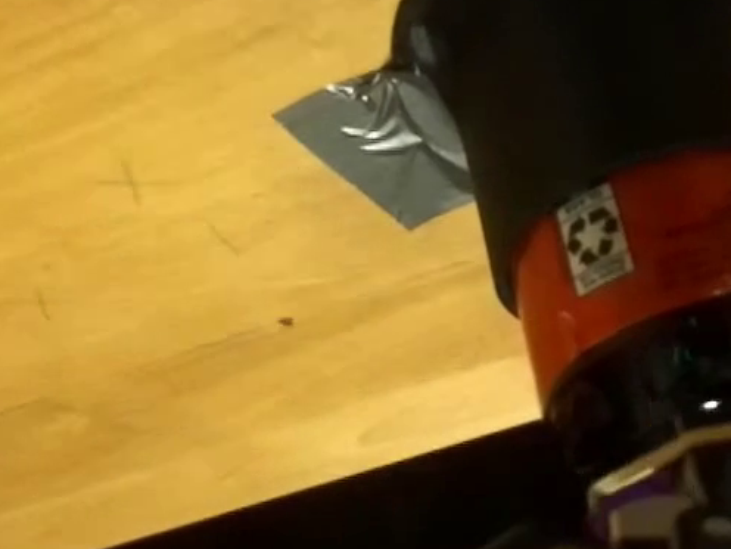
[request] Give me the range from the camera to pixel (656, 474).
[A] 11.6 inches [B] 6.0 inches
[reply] [B]
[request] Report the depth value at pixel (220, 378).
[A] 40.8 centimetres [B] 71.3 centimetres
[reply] [A]
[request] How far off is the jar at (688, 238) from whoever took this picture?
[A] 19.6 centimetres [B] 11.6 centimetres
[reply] [A]
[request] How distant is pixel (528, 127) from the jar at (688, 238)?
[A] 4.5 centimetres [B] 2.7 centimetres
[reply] [A]
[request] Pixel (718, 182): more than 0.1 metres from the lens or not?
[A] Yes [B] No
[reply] [A]
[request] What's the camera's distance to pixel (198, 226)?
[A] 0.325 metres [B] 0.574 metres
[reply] [A]
